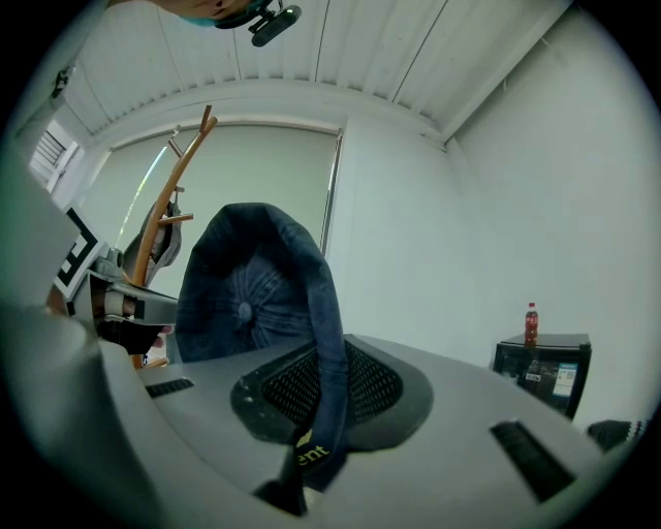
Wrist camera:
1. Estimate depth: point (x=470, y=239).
From the viewpoint of this photo, point (x=470, y=239) is 91.1 centimeters away.
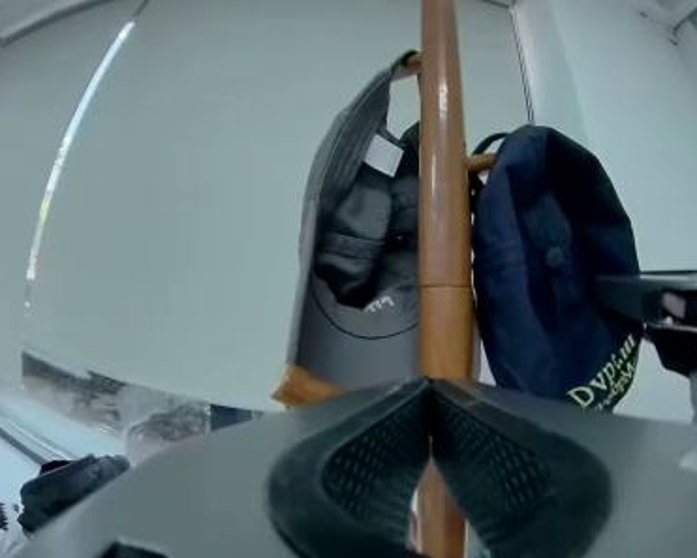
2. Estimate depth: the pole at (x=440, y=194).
From the viewpoint of this photo, the pole at (x=440, y=194) is 15.3 centimeters away.
